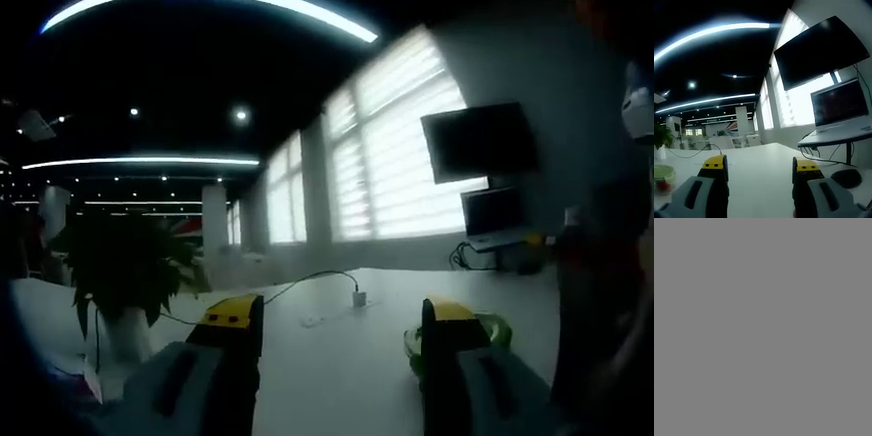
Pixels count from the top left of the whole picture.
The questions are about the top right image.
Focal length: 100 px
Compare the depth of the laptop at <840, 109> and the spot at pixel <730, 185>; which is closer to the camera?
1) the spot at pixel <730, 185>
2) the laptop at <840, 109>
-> 1
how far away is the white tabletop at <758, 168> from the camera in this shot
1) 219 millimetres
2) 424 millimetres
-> 2
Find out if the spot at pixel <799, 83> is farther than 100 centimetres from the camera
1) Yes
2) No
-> 2
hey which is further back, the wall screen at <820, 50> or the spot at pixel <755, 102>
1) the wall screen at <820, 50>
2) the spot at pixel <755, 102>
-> 2
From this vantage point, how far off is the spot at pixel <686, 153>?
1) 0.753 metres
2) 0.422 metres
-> 1
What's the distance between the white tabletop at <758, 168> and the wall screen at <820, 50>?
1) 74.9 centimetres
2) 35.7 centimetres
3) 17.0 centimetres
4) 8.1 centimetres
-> 1
